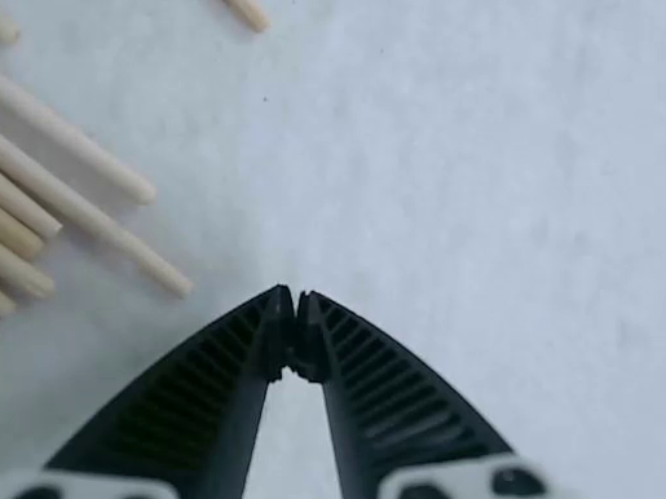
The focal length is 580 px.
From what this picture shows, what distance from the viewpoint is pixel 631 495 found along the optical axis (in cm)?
21.1

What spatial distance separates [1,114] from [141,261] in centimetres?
4.5

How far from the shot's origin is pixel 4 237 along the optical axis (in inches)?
5.10

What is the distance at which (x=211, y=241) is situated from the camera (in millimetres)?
151

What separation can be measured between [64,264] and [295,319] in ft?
0.19

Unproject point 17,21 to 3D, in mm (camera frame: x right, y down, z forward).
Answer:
(-72, -52, 133)

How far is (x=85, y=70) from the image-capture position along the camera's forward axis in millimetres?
138

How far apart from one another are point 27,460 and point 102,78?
0.09m

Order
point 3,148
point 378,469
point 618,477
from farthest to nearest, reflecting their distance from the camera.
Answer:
point 618,477 → point 3,148 → point 378,469

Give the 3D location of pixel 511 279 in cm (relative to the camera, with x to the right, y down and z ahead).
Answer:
(5.7, 1.0, 18.7)

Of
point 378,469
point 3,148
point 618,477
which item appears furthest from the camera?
point 618,477

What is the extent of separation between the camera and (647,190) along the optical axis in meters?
0.21

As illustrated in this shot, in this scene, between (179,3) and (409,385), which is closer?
(409,385)

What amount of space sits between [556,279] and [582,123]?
5.3 cm

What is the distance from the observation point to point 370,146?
166mm

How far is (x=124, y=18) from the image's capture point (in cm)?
14.1

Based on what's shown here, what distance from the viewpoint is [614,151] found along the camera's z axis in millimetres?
199

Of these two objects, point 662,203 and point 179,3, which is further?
point 662,203

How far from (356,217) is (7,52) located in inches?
3.72

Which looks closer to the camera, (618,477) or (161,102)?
(161,102)

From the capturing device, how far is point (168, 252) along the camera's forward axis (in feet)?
0.48

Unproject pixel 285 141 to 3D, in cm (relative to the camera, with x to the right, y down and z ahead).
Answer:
(-1.3, -2.9, 15.7)
